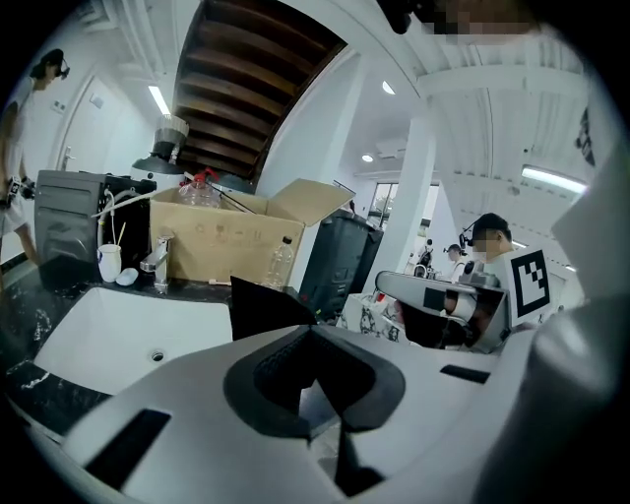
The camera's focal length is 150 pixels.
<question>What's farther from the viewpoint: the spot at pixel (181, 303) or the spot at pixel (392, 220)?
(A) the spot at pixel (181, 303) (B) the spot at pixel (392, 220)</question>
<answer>B</answer>
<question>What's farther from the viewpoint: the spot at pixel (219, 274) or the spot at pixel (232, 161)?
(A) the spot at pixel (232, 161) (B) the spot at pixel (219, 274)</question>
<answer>A</answer>
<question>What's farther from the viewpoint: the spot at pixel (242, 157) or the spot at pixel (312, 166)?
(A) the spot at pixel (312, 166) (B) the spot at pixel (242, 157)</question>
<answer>B</answer>
